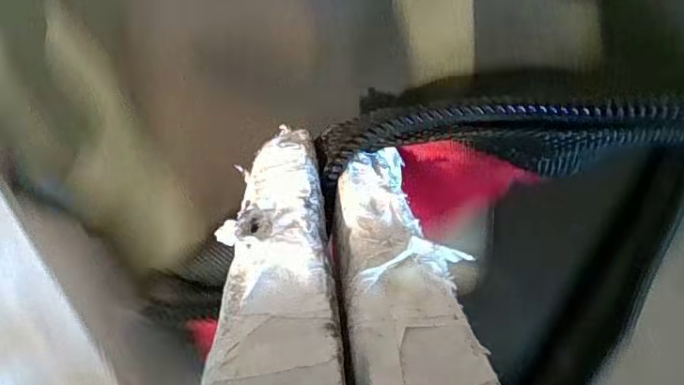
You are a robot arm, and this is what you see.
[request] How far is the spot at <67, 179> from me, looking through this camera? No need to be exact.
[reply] Looks like 0.60 meters.
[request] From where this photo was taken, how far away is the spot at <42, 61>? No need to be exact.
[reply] I'd estimate 0.52 meters.
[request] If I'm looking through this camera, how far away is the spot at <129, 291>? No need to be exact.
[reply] It's 0.64 meters away.
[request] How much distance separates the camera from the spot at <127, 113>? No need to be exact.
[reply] 0.50 meters or so.
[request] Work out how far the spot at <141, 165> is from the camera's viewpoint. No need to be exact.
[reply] 0.52 meters or so.
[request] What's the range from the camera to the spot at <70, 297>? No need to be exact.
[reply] 0.71 meters from the camera.
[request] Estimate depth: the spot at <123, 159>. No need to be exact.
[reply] I'd estimate 0.53 meters.
